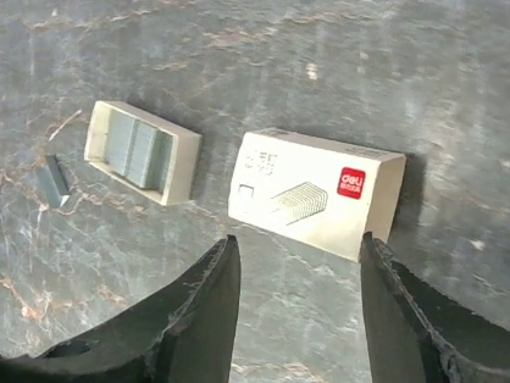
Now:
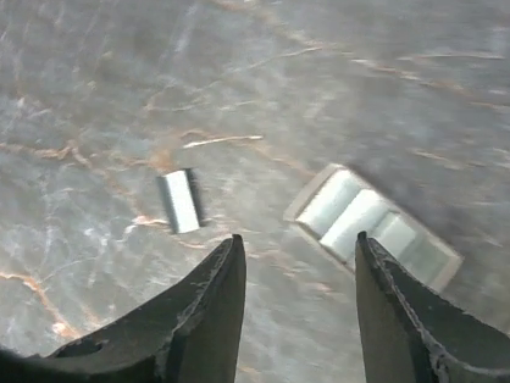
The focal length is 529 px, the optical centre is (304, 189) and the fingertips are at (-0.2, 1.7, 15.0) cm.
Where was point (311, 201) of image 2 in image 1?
[107, 142]
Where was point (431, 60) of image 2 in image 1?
out of view
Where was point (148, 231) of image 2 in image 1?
[47, 214]
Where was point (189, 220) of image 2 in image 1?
[63, 194]
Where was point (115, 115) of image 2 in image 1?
[15, 138]
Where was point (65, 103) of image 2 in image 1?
out of view
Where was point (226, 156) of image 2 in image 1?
[69, 135]
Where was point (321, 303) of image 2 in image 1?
[141, 222]
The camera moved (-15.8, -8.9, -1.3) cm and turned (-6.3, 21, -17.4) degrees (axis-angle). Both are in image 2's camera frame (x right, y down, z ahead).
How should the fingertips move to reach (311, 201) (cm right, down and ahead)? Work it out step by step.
Match in image 1: (107, 142)
Lens distortion: small
With the camera's turn undone = (107, 142) rotated by (6.3, -21, 17.4) degrees = (-126, -44)
Shift in x = -126 - 311 = -437 px
Pixels from centre = -126 - 304 = -430 px
Depth = (focal length * move right - pixels from centre * move ahead) / shift = (529 * (-15.8) - (-430) * (-1.3)) / (-437) = (-8358.2 - 559) / (-437) = -8917.2 / (-437) = 20.4 cm
Right of the camera = (x - centre x) * depth / focal length = (311 - 304) * 20.4 / 529 = 0.3 cm
Down from the camera = (y - centre y) * depth / focal length = (201 - 189) * 20.4 / 529 = 0.5 cm
Offset = (right, down, depth) - fingertips = (0.3, 0.5, 20.4) - (-0.2, 1.7, 15.0) = (0.5, -1.2, 5.4) cm
Is that point where the fingertips would close? no
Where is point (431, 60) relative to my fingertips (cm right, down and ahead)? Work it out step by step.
Match in image 1: out of view, so can't triangulate
Depth: about 19.6 cm
Right of the camera = (x - centre x) * depth / focal length = (431 - 304) * 19.6 / 529 = 4.7 cm
Down from the camera = (y - centre y) * depth / focal length = (60 - 189) * 19.6 / 529 = -4.8 cm
Offset = (right, down, depth) - fingertips = (4.7, -4.8, 19.6) - (-0.2, 1.7, 15.0) = (4.9, -6.5, 4.6) cm
Is that point where the fingertips would close? no
